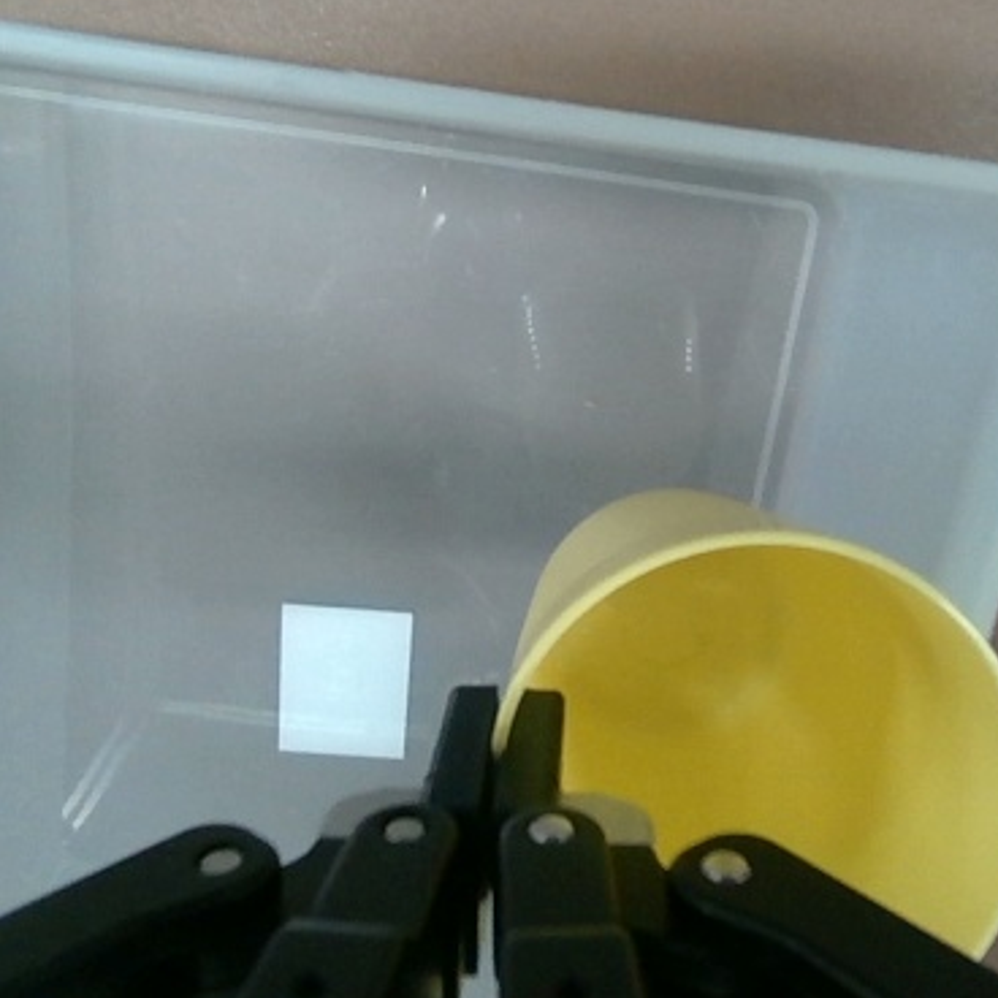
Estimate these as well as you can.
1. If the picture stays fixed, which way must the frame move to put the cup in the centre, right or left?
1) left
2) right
2) right
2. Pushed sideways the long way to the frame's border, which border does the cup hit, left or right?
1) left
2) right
1) left
